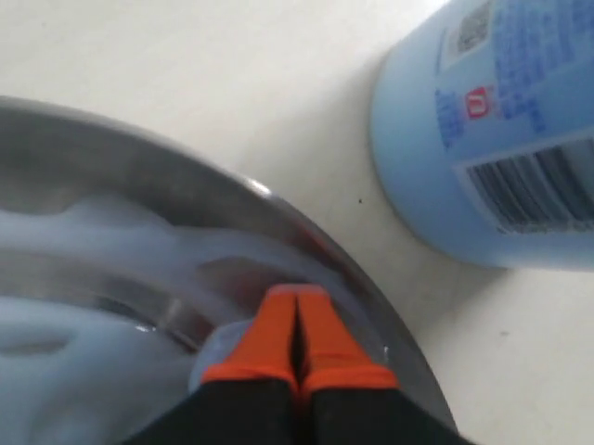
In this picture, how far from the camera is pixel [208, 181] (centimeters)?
12.5 centimeters, roughly.
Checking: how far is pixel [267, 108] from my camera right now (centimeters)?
I'd estimate 13.6 centimeters.
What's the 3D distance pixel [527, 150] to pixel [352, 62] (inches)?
Around 2.8 inches, point to point.
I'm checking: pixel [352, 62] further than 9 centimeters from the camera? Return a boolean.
True
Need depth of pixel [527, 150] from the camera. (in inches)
Somewhere near 3.5 inches.
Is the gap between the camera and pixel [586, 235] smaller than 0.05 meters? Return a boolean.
False
